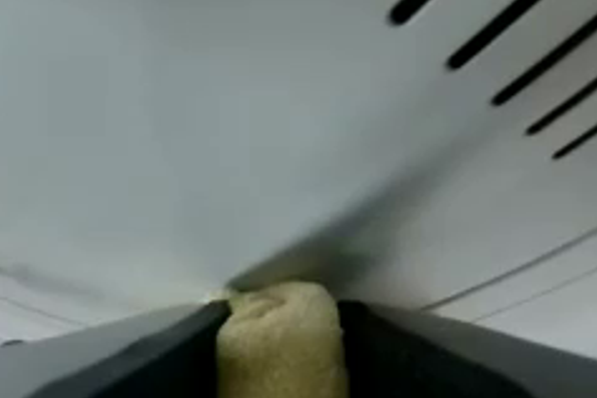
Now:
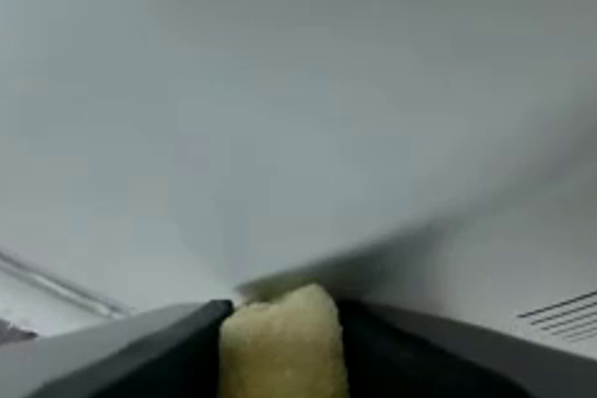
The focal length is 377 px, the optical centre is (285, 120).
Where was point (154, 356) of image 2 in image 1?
on the gripper
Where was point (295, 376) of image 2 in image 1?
on the gripper
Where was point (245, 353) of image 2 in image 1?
on the gripper
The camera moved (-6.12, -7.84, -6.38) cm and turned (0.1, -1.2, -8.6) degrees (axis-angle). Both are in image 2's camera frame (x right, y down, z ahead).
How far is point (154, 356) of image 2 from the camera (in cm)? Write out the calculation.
In image 1: it moves with the camera, so can't triangulate
Estimated depth ≈ 6.5 cm
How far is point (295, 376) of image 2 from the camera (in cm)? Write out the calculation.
In image 1: it moves with the camera, so can't triangulate
Estimated depth ≈ 7.8 cm
